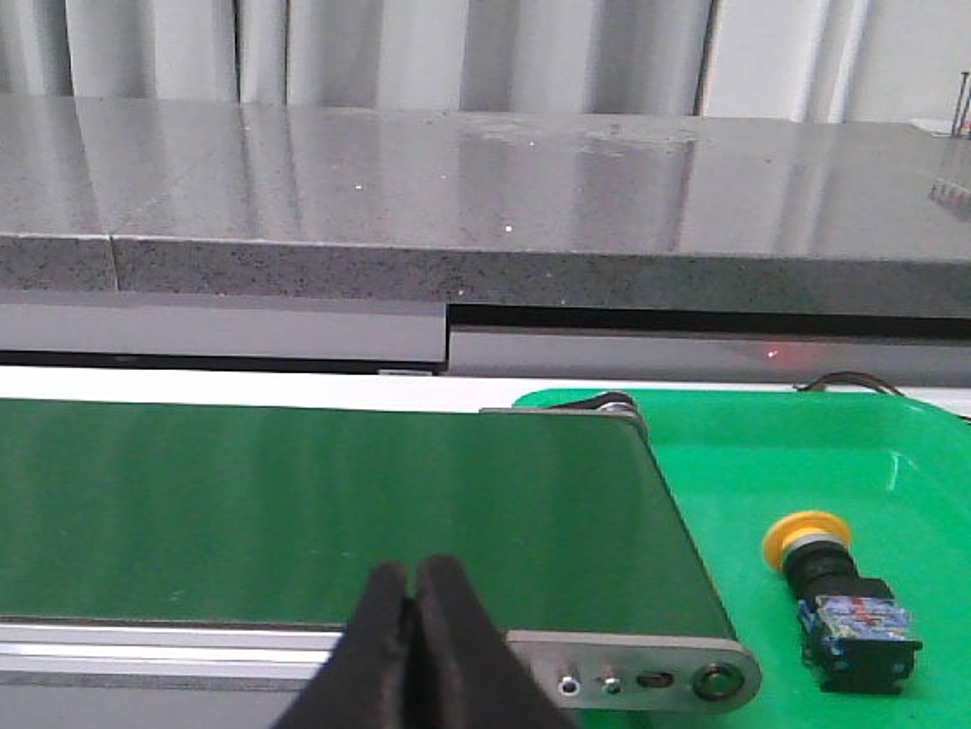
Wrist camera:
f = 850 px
Lengthwise, the button comes in at around 8 centimeters.
Between the green tray and the green belt, the greater distance from the camera belongs to the green tray.
The breadth of the button is about 4 centimeters.
